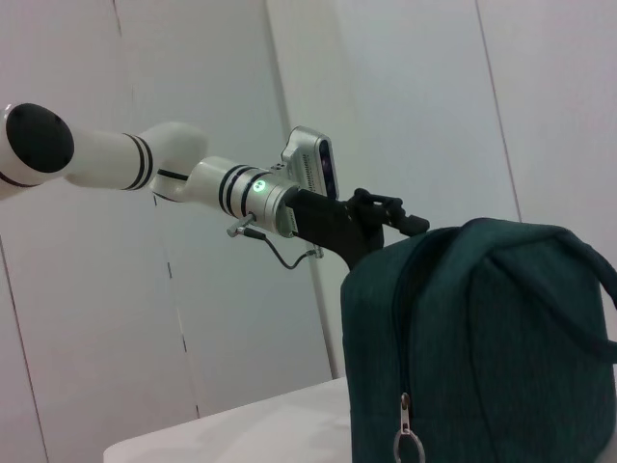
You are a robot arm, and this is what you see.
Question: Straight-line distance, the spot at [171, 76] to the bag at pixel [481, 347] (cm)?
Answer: ~122.5 centimeters.

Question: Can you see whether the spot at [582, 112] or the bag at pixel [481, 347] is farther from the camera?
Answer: The spot at [582, 112].

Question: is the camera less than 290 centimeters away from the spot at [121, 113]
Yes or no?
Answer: Yes.

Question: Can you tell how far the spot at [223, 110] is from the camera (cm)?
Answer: ~140.2 centimeters.

